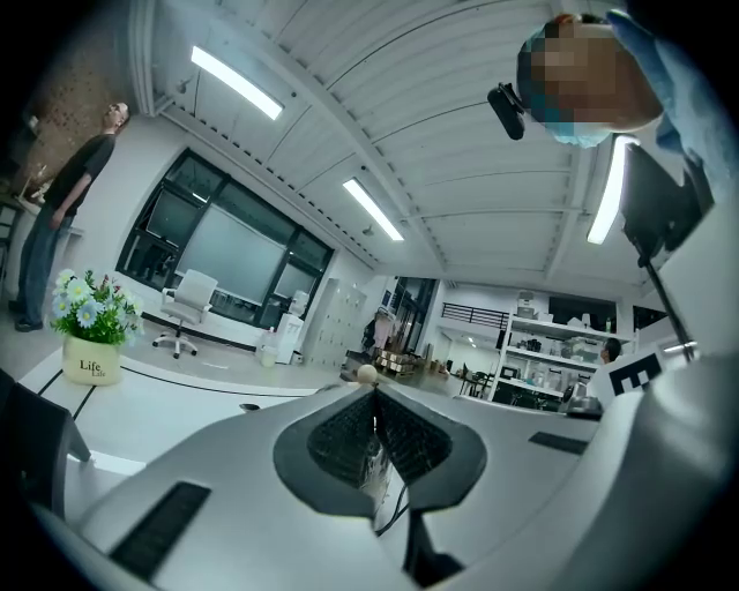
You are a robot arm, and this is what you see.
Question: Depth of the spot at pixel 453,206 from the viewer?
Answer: around 194 centimetres

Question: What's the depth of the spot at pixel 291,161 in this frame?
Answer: around 204 centimetres

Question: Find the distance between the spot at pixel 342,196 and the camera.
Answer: around 259 centimetres

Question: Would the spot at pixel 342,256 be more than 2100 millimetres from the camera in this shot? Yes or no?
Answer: yes

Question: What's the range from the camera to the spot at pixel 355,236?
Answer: around 376 centimetres

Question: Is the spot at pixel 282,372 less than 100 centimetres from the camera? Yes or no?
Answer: no

